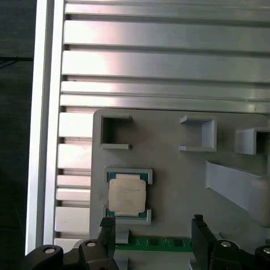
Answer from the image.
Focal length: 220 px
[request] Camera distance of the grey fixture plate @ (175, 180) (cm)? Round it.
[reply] 27
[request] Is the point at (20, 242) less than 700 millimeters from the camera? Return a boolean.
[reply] False
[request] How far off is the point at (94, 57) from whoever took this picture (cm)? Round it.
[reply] 29
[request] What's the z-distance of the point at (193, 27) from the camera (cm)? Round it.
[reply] 29
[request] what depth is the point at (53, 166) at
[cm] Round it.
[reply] 29
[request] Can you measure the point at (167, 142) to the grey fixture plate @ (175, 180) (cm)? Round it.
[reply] 5
